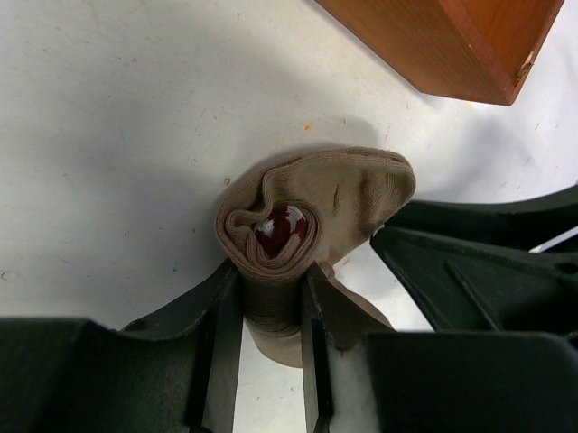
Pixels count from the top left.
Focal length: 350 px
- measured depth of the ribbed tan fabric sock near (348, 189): 166 mm
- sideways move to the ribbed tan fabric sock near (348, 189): right by 34 mm
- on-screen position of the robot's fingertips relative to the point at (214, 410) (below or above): above
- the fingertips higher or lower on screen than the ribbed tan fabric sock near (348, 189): lower
